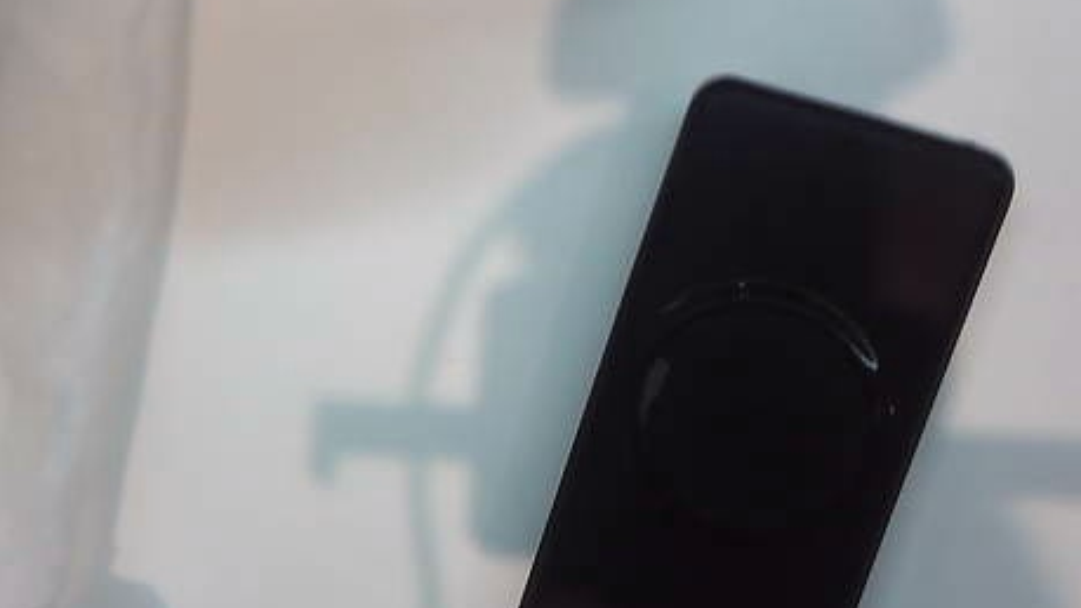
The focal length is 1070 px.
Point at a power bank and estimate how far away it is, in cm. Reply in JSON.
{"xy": [768, 413], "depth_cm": 23.4}
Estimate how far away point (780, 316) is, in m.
0.233
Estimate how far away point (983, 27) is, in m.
0.241
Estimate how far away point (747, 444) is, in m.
0.235
